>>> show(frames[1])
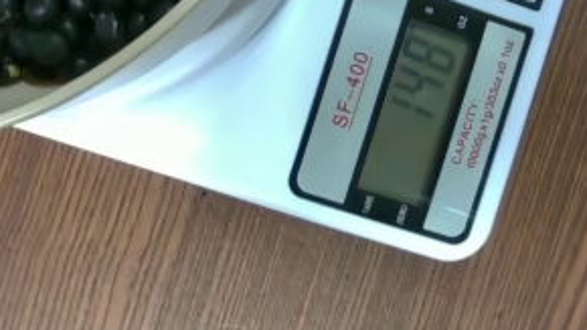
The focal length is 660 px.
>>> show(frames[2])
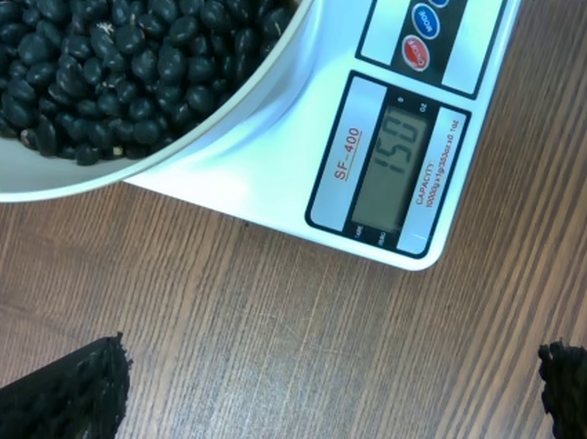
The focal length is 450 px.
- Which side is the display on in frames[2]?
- right
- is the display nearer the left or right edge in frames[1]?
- right
